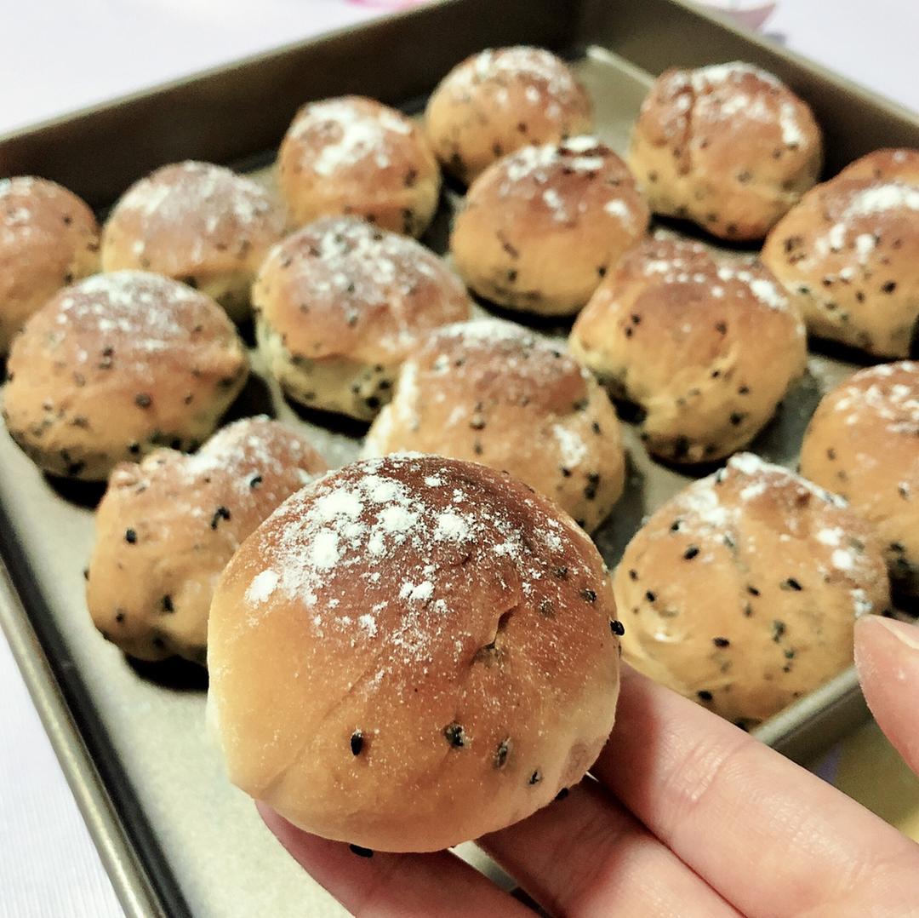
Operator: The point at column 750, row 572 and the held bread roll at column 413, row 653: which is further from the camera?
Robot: The point at column 750, row 572
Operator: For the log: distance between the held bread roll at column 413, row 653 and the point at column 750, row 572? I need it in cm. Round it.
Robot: 9 centimetres
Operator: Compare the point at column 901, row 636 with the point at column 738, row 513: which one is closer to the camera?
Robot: The point at column 901, row 636
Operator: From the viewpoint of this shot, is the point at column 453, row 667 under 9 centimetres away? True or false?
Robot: False
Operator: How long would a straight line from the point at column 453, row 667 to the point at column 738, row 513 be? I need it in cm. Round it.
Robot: 9 centimetres
